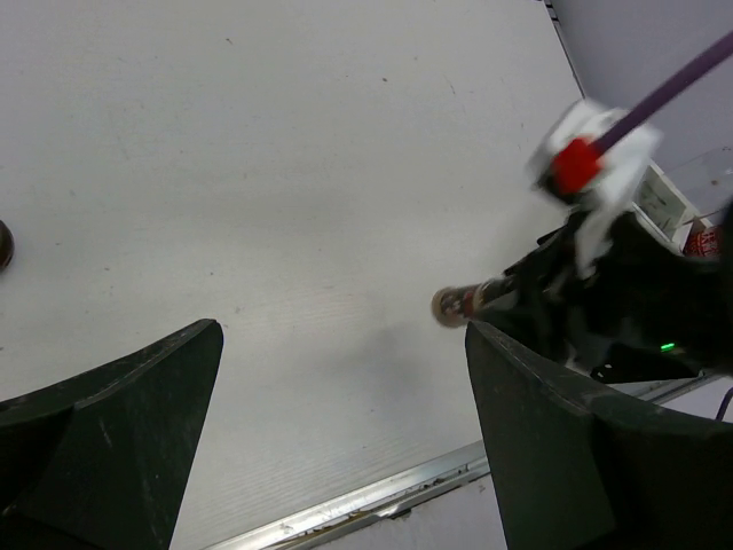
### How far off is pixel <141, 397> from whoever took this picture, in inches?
3.7 in

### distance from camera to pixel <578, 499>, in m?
0.076 m

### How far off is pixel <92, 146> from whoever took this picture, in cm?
44.5 cm

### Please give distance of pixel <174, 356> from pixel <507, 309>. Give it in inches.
8.3 in

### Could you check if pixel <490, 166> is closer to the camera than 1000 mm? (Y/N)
Y

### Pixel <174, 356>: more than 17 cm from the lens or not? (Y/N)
N

